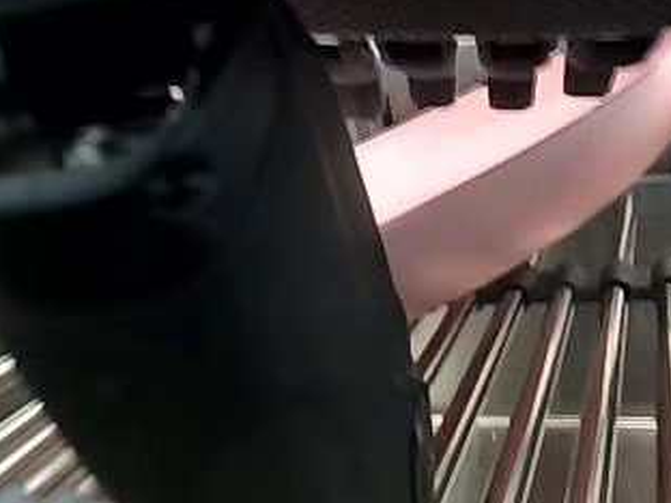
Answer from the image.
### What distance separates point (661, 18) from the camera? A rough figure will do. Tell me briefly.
The distance between the lens and point (661, 18) is 6 centimeters.

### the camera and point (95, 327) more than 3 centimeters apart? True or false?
true

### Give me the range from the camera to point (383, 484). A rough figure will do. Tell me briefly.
The camera sees point (383, 484) at a depth of 8 centimeters.

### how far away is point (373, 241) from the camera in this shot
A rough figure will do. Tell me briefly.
The camera sees point (373, 241) at a depth of 7 centimeters.

